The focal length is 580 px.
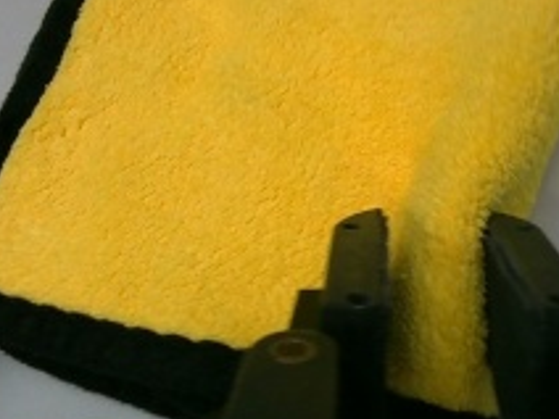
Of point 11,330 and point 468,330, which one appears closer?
point 468,330

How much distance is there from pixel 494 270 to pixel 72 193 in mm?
107

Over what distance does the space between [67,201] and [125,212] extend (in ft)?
0.06

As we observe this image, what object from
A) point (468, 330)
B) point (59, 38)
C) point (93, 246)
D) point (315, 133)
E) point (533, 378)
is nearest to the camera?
point (533, 378)

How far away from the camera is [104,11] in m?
0.16

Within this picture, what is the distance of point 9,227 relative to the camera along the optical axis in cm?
15.5

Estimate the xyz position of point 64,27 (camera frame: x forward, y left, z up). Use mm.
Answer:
(172, 58, 50)

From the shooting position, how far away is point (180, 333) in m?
0.12

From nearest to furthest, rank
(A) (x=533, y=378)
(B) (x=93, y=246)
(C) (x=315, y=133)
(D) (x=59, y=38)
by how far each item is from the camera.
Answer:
1. (A) (x=533, y=378)
2. (C) (x=315, y=133)
3. (B) (x=93, y=246)
4. (D) (x=59, y=38)

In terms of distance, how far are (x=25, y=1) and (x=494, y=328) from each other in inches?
8.01

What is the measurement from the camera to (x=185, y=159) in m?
0.14

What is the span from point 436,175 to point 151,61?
0.09 metres

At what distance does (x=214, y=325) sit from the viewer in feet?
0.38

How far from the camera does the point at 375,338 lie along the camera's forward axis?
72mm

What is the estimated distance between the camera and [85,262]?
5.55 inches

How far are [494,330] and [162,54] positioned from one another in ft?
0.35

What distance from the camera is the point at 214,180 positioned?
128mm

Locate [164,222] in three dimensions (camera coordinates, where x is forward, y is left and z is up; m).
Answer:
(0.132, 0.024, -0.003)

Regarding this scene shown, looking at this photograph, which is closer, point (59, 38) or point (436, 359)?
point (436, 359)

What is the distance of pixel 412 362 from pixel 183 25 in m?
0.10

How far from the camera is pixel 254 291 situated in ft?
0.37

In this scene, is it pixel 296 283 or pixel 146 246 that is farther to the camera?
pixel 146 246

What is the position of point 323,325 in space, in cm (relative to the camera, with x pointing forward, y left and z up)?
(7.3, -0.6, -1.5)
